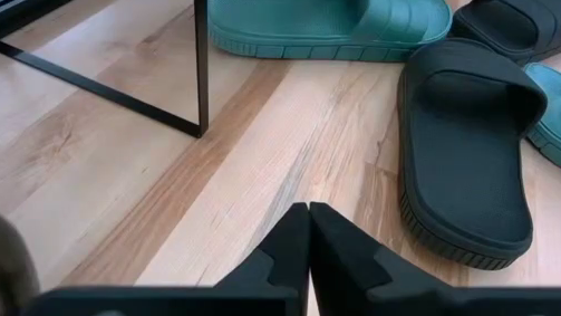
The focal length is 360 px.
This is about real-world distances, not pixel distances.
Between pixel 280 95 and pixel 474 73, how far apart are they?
5.84 inches

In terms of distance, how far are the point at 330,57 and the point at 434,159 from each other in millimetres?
151

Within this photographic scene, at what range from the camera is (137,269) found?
198mm

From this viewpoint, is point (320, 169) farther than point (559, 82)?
No

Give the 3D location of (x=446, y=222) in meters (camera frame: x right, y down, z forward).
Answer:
(0.099, 0.038, 0.214)

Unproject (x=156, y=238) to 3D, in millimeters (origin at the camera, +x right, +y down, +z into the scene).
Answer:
(-72, 47, 211)

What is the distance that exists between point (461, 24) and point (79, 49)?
0.376 meters

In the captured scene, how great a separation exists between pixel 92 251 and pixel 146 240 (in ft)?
0.096

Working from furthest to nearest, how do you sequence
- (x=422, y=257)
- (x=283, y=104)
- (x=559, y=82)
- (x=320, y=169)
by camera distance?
(x=559, y=82), (x=283, y=104), (x=320, y=169), (x=422, y=257)

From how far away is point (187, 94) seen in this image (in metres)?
0.291

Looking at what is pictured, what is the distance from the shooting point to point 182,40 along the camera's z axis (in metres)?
0.335

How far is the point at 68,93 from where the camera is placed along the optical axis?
0.272m

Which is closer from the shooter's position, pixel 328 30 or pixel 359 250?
pixel 359 250

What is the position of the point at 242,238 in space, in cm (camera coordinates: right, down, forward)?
(-2.3, 4.9, 21.9)

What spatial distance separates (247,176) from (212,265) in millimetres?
66

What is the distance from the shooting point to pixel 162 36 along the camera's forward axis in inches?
13.16

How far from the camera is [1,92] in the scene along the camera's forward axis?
0.862ft

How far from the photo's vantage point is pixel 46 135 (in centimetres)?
24.4

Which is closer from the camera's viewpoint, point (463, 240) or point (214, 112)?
point (463, 240)

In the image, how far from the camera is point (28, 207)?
0.689 ft

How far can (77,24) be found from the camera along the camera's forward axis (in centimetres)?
32.8

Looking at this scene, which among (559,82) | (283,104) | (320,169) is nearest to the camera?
(320,169)
